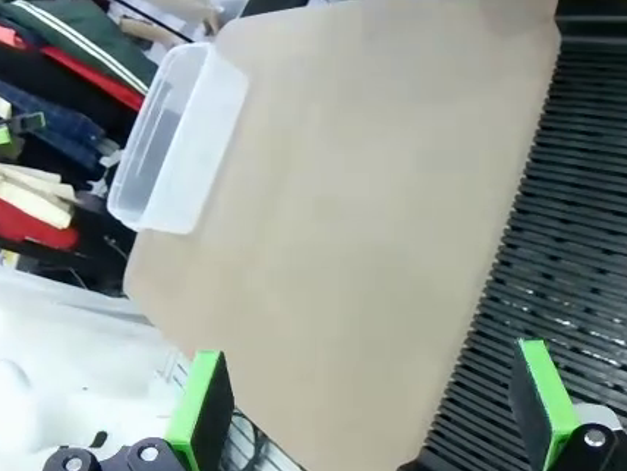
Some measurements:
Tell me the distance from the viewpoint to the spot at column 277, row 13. That's 91.2cm.
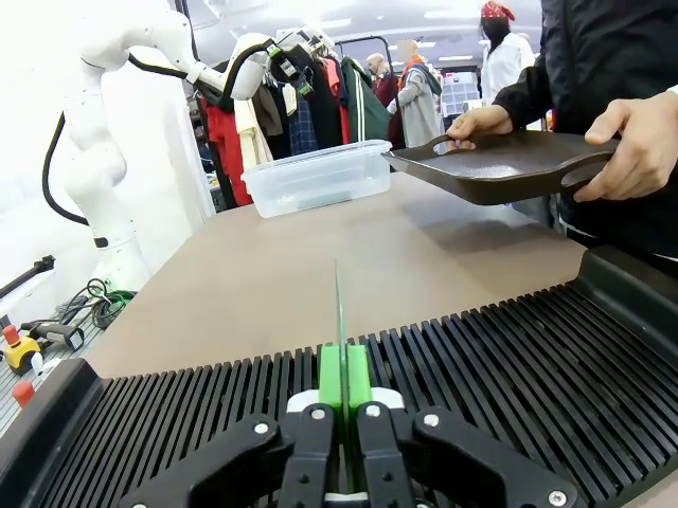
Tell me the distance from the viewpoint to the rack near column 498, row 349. That's 23.0cm.
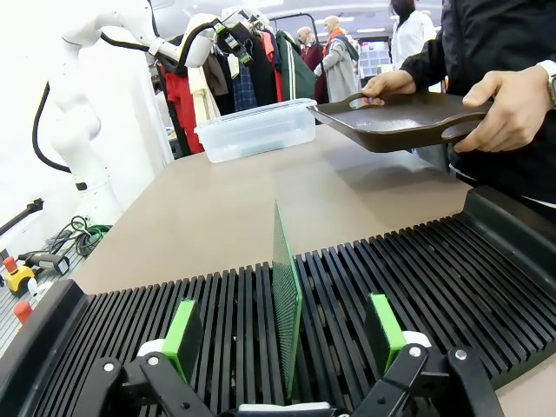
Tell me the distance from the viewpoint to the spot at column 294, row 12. That's 533.4cm.
